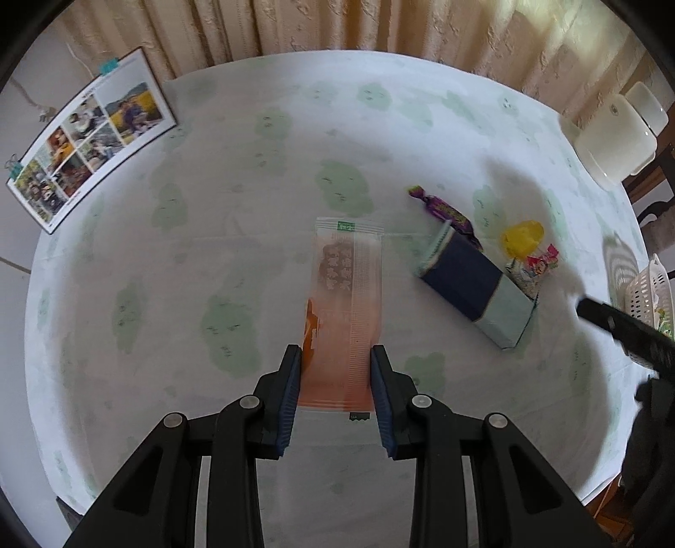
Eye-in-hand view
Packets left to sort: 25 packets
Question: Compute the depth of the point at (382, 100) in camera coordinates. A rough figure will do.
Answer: 27 cm

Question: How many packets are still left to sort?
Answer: There are 25 packets left to sort.

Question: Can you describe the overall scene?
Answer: A black two-fingered gripper reaches over a table with a pale cover, with a translucent orange-pink packet between its fingertips. To the right are a dark blue and pale box and some colourful wrapped items, with a white container and a white basket near the edge. A sheet of photos sits at the upper left, and beige curtains hang at the back.

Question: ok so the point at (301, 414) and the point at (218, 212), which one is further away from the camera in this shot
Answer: The point at (218, 212)

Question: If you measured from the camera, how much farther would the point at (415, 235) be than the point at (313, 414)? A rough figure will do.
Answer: 4 cm

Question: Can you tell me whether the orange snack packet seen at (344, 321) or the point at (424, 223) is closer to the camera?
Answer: The orange snack packet seen at (344, 321)

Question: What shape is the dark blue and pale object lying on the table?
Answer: It is a rectangular block shape.

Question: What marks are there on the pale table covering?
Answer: It has scattered, rounded pale green blotches.

